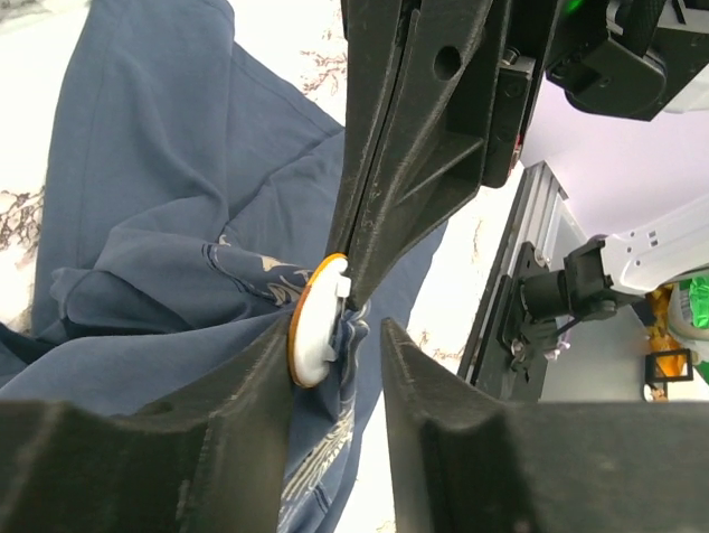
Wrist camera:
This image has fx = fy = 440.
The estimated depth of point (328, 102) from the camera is 46 cm.
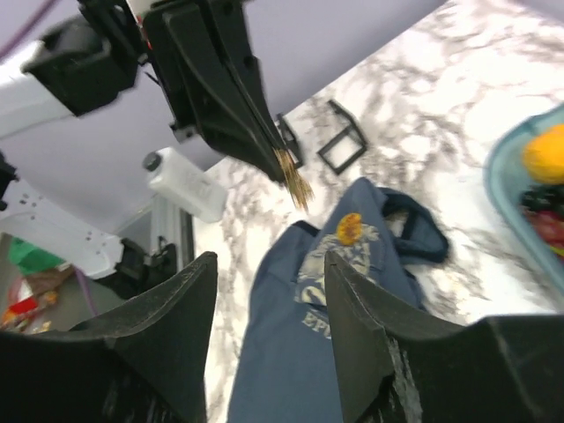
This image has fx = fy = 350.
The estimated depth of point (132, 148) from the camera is 77 cm.
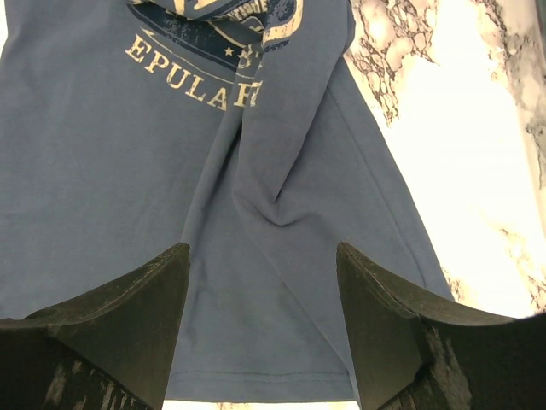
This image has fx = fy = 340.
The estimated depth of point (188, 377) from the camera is 27 cm.
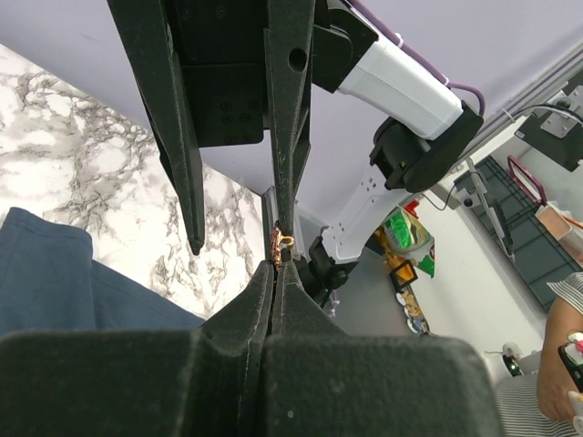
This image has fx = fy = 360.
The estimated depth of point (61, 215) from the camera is 47 cm.
